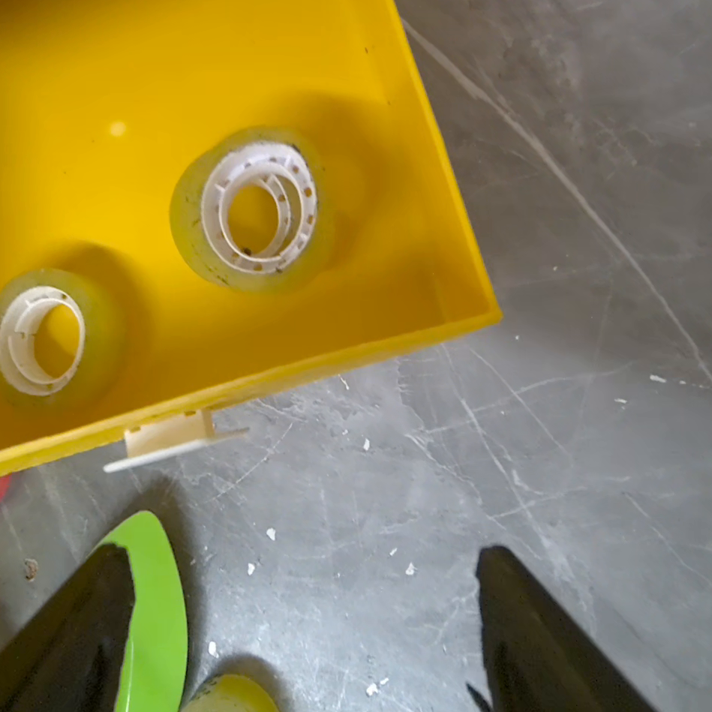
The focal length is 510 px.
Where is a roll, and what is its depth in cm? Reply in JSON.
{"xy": [270, 160], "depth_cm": 15.9}
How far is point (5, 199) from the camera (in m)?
0.203
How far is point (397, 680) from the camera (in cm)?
21.6
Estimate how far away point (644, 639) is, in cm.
20.2
